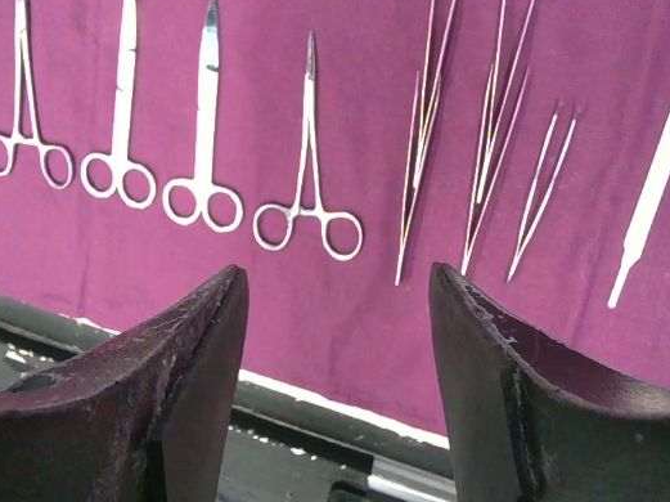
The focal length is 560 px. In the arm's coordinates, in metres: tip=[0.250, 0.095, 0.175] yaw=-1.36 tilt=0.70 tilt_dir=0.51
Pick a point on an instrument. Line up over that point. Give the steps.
Instrument: pixel (293, 211)
Going straight down, the gripper lands at: (413, 175)
Offset right in the picture: about -0.070 m
Offset up in the picture: about -0.024 m
Picture right, in the arm's axes = (cos(yaw), sin(yaw)) = (cos(-1.36), sin(-1.36)) = (0.209, -0.978)
Picture up, in the arm's axes = (-sin(yaw), cos(yaw)) = (0.978, 0.209)
Move = offset right * picture right + offset up * picture up = -0.070 * (0.209, -0.978) + (-0.024) * (0.978, 0.209) = (-0.038, 0.063) m
New position = tip + move = (0.250, 0.095) + (-0.038, 0.063) = (0.212, 0.158) m
Length of the move = sqrt((-0.038)^2 + 0.063^2) = 0.074 m
Lined up before moving (within 0.02 m)? 0.074 >= 0.02, so no
